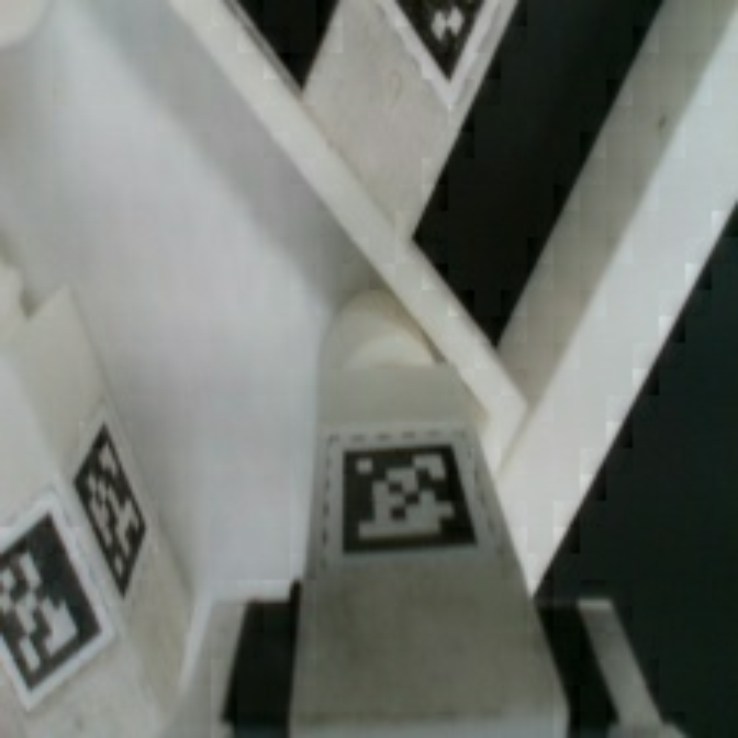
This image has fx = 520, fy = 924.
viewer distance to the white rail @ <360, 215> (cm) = 11.7
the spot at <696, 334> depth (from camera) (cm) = 16.5
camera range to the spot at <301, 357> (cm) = 14.9
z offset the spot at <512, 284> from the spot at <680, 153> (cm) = 3.0
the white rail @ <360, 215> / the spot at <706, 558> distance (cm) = 14.7
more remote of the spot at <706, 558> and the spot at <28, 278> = spot at <706, 558>
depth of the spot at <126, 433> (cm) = 14.6
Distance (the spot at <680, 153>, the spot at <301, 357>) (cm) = 10.0
